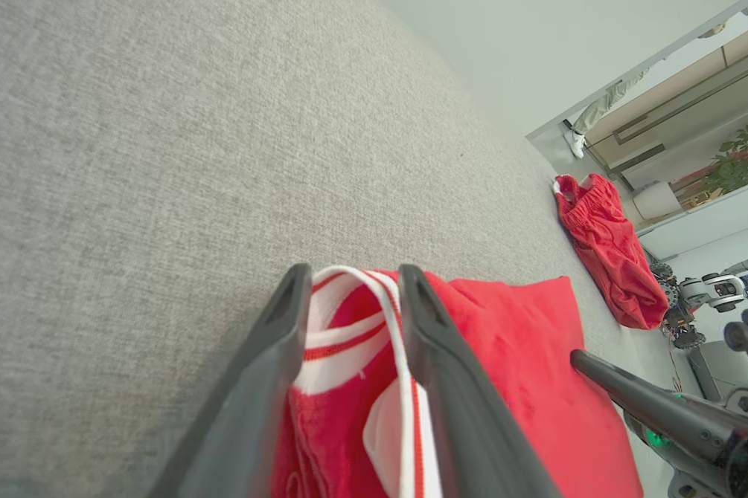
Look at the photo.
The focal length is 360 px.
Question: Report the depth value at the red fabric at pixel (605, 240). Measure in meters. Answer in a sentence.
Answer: The estimated depth of the red fabric at pixel (605, 240) from the camera is 0.372 meters.

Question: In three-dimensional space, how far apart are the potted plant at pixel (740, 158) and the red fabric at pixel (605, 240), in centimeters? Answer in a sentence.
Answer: A straight line from the potted plant at pixel (740, 158) to the red fabric at pixel (605, 240) would be 403.9 centimeters long.

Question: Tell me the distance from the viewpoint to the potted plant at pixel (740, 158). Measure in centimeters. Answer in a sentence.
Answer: In this image, the depth of the potted plant at pixel (740, 158) is roughly 284.1 centimeters.

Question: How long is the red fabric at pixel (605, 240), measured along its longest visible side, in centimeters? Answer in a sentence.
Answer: The real-world length of the red fabric at pixel (605, 240) comes to approximately 17.7 centimeters.

